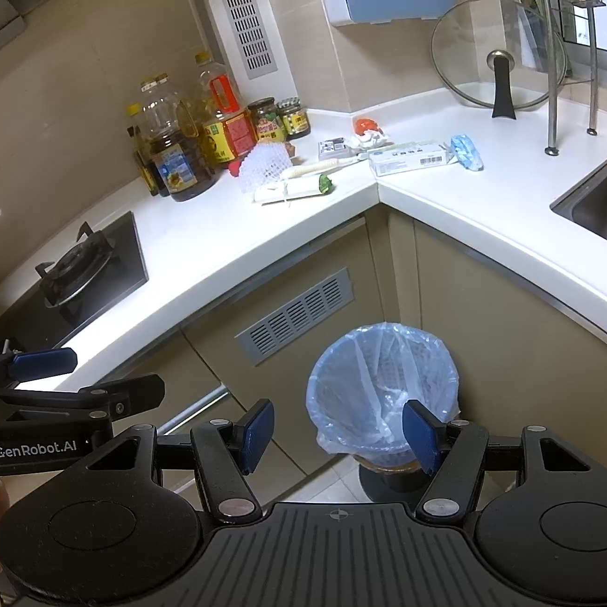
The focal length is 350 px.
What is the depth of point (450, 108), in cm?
74.1
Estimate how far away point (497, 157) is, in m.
0.509
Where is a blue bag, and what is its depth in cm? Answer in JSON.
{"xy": [382, 388], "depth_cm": 69.8}
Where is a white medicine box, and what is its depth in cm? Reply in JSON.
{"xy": [409, 158], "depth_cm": 50.5}
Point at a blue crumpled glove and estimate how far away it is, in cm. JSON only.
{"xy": [466, 151], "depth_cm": 48.5}
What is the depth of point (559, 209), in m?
0.395
